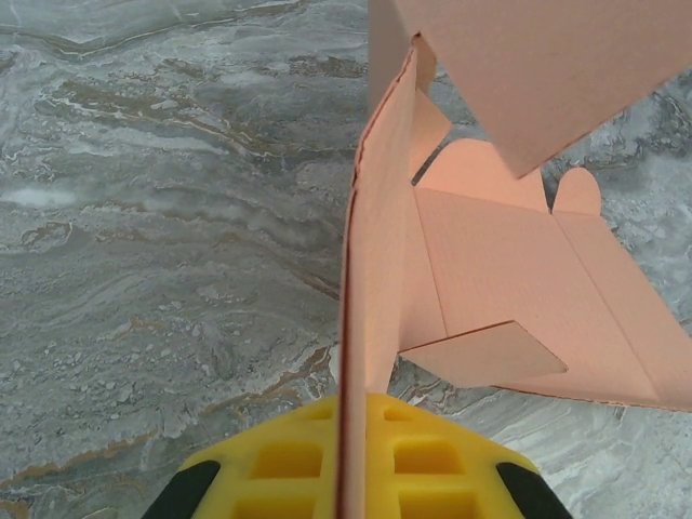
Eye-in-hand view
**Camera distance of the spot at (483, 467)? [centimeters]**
6.1 cm

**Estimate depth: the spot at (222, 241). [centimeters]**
22.6 cm

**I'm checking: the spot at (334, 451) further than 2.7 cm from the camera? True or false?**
true

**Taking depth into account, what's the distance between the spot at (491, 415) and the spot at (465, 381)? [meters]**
0.049 m

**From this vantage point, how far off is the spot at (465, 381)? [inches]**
6.6 in

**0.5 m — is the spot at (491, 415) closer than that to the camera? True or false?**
true

